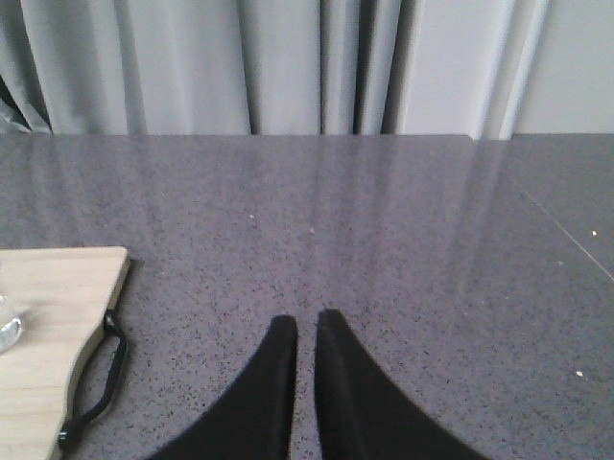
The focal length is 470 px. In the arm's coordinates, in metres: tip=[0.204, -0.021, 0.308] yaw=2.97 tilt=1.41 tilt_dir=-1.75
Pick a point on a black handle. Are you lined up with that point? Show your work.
Black handle: pixel (73, 426)
Going straight down, the gripper lands at: (313, 347)
Offset right in the image ~ -0.145 m
Offset up in the image ~ 0.107 m (measured in the arm's xy plane; from this camera angle, the point appears below the landing spot)
Image right, in the arm's axes = (cos(yaw), sin(yaw)) = (cos(2.97), sin(2.97)) = (-0.985, 0.171)
Image up, in the arm's axes = (-sin(yaw), cos(yaw)) = (-0.171, -0.985)
Move = offset right * image right + offset up * image up = -0.145 * (-0.985, 0.171) + 0.107 * (-0.171, -0.985) = (0.125, -0.130) m
Goal = tip + move = (0.204, -0.021) + (0.125, -0.130) = (0.329, -0.151) m
Distance to move = sqrt(0.125**2 + (-0.130)**2) = 0.180 m
Lined up (within 0.02 m)? 0.180 >= 0.02, so no
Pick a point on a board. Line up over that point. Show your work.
Board: pixel (62, 289)
Going straight down, the gripper lands at: (313, 347)
Offset right in the image ~ -0.200 m
Offset up in the image ~ 0.227 m
Image right, in the arm's axes = (cos(yaw), sin(yaw)) = (cos(2.97), sin(2.97)) = (-0.985, 0.171)
Image up, in the arm's axes = (-sin(yaw), cos(yaw)) = (-0.171, -0.985)
Move = offset right * image right + offset up * image up = -0.200 * (-0.985, 0.171) + 0.227 * (-0.171, -0.985) = (0.158, -0.258) m
Goal = tip + move = (0.204, -0.021) + (0.158, -0.258) = (0.362, -0.279) m
Distance to move = sqrt(0.158**2 + (-0.258)**2) = 0.303 m
Lined up before moving (within 0.02 m)? 0.303 >= 0.02, so no
